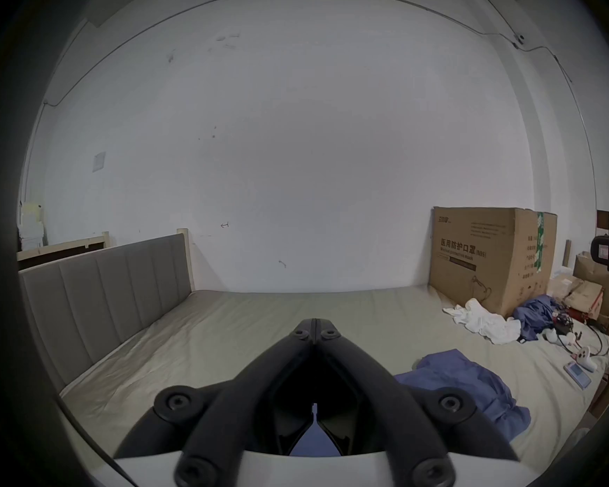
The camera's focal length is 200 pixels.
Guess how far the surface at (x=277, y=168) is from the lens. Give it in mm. ~1030 millimetres
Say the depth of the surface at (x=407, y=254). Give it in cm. ~109 centimetres
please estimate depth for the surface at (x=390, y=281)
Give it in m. ~1.11 metres
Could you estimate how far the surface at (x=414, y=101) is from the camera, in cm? ~93 centimetres
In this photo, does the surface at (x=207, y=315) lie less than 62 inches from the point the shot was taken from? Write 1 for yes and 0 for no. 1
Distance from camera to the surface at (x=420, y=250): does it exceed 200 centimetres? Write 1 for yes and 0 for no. 0
